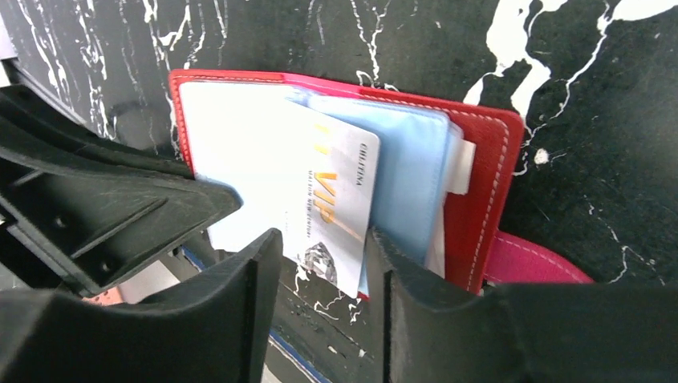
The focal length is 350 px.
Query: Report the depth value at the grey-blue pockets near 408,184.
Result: Roughly 12.4 cm from the viewpoint.
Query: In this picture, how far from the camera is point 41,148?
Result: It's roughly 15.2 cm from the lens.
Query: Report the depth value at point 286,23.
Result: Maybe 14.6 cm.
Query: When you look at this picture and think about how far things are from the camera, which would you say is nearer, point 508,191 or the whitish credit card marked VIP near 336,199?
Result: Point 508,191.
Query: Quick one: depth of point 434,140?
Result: Maybe 11.2 cm.
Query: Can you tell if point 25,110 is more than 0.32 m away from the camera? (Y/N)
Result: N.
